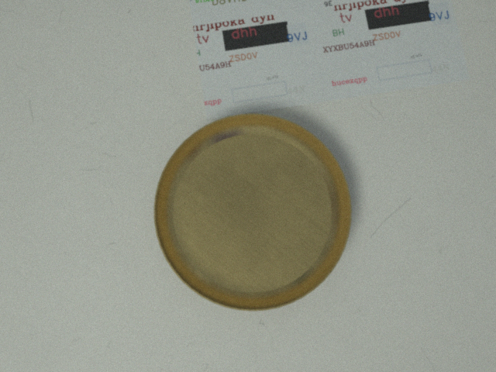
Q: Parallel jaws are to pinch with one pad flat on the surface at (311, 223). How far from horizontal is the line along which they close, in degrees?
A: 90 deg.
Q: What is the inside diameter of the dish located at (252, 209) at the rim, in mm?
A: 137 millimetres.
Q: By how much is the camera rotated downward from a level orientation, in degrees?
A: 82 deg.
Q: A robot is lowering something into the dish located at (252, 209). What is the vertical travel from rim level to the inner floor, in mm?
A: 19 millimetres.
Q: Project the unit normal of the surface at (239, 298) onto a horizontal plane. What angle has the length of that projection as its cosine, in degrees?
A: 39 deg.
